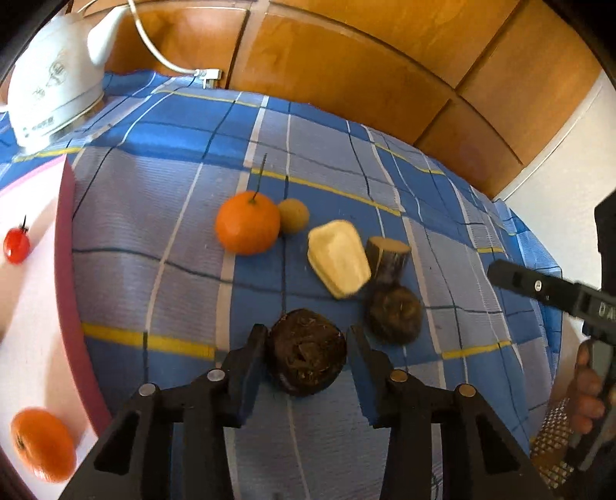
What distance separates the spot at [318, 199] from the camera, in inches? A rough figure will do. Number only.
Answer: 8
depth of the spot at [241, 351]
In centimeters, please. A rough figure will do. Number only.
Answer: 9
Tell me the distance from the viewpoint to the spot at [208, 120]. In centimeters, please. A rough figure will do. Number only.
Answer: 21
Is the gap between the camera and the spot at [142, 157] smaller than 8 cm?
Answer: nope
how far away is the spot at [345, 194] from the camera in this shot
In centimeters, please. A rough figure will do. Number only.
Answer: 23
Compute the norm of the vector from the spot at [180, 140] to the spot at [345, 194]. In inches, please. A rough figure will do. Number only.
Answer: 7
